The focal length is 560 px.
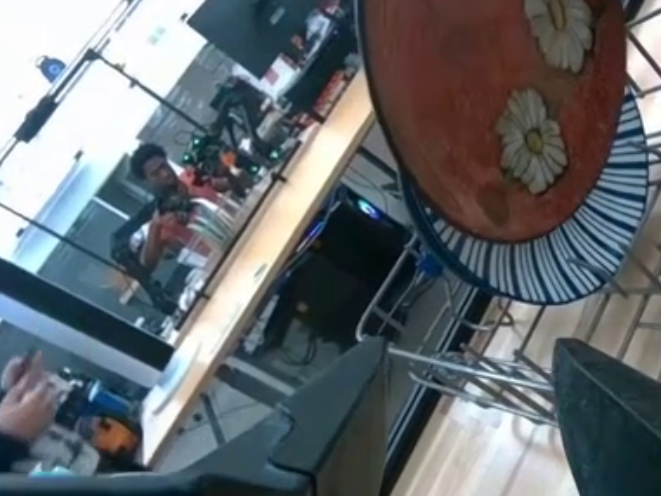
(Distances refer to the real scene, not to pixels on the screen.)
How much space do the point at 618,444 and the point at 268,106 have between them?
10.102 feet

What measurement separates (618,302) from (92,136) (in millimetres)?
3132

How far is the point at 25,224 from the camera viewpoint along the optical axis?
3070 millimetres

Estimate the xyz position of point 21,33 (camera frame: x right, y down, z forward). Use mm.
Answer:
(-1499, -1056, 3063)

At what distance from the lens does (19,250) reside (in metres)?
3.072

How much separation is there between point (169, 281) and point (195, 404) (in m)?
1.244

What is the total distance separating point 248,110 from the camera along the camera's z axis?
3093 millimetres

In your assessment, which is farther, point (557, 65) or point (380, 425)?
point (557, 65)

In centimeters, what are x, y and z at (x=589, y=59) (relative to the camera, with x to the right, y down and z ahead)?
(15.0, -11.0, 31.0)

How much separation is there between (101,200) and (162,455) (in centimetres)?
177.7

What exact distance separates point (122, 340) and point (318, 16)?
1862 mm

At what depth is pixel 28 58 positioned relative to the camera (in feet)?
10.078

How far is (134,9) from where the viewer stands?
316.4 cm

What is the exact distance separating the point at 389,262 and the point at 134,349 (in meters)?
1.208

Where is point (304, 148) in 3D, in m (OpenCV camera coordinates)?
(-0.105, -0.450, 2.608)

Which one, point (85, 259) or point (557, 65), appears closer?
point (557, 65)

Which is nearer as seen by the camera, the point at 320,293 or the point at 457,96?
the point at 457,96

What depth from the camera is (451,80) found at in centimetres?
26.4

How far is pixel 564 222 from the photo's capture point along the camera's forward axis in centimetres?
34.3

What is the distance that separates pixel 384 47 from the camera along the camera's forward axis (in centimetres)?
24.0

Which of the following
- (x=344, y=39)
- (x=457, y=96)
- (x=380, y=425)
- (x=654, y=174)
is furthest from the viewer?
(x=344, y=39)

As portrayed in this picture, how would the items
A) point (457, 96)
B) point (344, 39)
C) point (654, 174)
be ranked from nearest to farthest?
point (457, 96) < point (654, 174) < point (344, 39)

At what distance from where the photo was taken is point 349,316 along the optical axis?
2488mm
